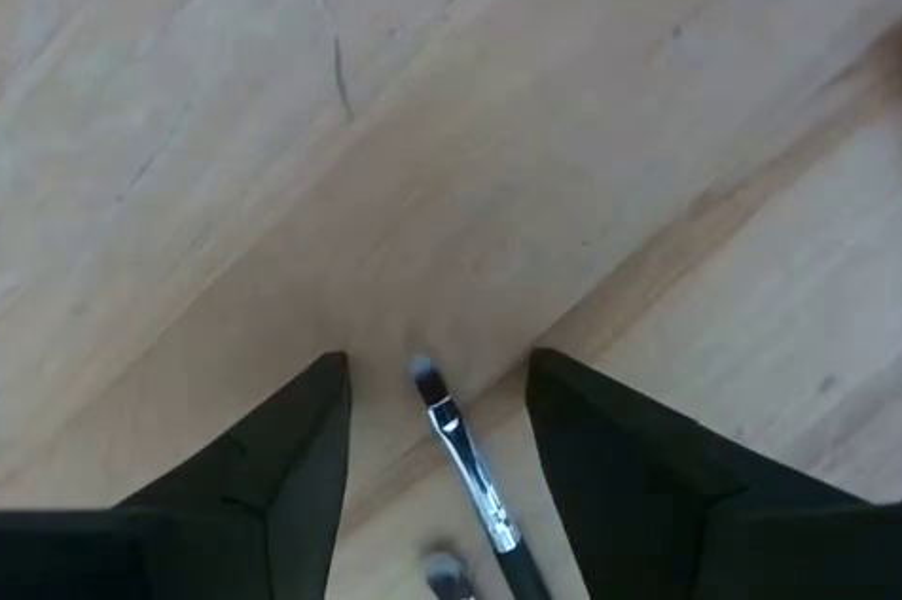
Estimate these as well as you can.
In the camera frame, which vertical direction should the end effector take to move away from the dark handle at pixel (x=518, y=568): up or down?
Up.
Which side should the gripper move toward to decrease its distance from the dark handle at pixel (x=518, y=568)?
Right.
Camera directions only: what left/right, up/down and forward/back move takes the thin dark brush at pixel (x=427, y=375) to the dark handle at pixel (x=518, y=568)? Answer in cm.
Right: 1.6 cm / down: 3.3 cm / forward: 0.6 cm.
